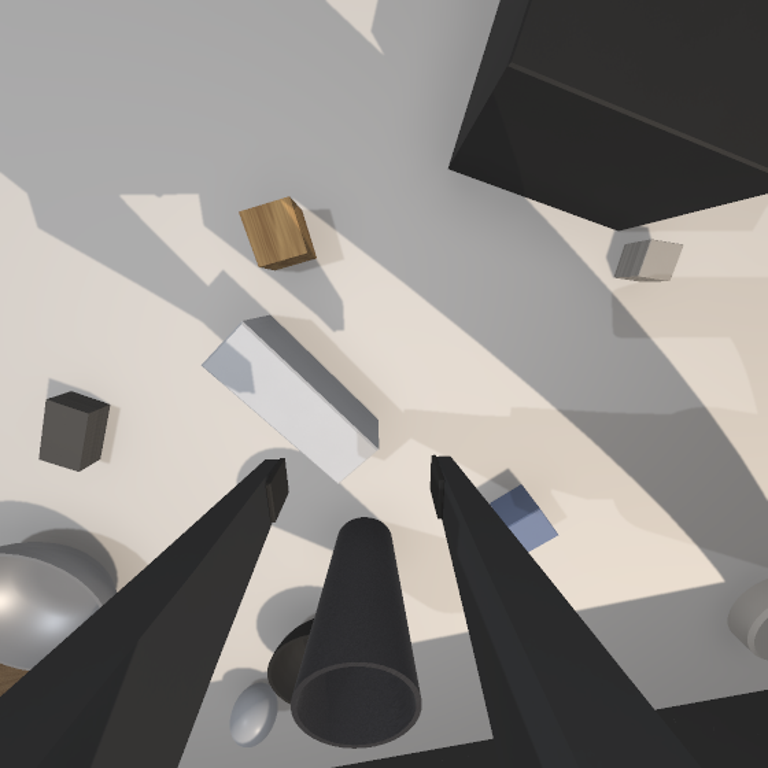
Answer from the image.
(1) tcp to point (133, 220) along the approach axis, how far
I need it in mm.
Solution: ~99mm.
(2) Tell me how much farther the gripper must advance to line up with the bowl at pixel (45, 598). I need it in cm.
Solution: ~9.3cm.
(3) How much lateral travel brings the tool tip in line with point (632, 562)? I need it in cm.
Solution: 24.1cm to the right.
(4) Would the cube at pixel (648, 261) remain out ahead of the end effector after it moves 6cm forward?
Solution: Yes.
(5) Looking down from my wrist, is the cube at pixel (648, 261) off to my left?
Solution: No.
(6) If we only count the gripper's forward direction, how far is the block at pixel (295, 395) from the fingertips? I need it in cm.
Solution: ~5.1cm.
